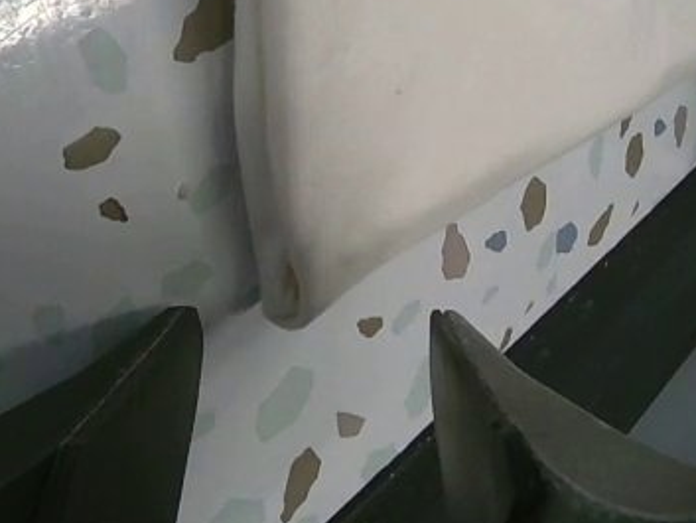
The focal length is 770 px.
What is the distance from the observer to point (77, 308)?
13.5 cm

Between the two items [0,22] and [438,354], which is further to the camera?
[438,354]

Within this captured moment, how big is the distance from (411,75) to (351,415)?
9.8 centimetres

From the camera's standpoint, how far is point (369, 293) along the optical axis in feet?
0.641

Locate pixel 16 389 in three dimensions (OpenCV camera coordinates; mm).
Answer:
(-56, 21, 132)

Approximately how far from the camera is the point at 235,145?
0.148m

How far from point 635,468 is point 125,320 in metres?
0.097

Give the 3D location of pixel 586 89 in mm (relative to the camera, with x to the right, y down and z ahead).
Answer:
(64, -46, 202)

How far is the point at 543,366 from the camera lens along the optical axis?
0.284 m

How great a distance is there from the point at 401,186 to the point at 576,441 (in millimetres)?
81

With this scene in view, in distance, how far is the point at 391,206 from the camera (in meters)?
0.158

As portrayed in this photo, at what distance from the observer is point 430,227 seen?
0.174m

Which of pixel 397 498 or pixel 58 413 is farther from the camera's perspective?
pixel 397 498

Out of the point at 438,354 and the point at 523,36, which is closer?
the point at 438,354

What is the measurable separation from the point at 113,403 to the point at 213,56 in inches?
2.66

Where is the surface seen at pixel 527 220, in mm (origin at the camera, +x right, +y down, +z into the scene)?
(57, -13, 243)

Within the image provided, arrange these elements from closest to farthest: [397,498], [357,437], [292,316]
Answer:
[292,316] → [357,437] → [397,498]

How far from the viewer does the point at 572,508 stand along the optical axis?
0.062 m

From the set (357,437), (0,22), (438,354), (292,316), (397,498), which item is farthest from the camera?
(397,498)

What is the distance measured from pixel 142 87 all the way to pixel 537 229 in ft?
0.512

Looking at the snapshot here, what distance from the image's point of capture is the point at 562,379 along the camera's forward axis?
0.301m

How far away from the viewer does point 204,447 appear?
0.561ft

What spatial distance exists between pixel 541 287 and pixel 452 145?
4.51 inches
